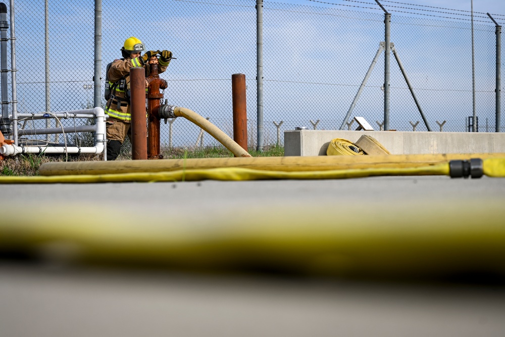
The metal hose coupling near <466, 168> — how wide is it in reality? It measures about 0.11 m.
What would the metal hose coupling near <466, 168> measure tip to tip? Maybe 0.21 m.
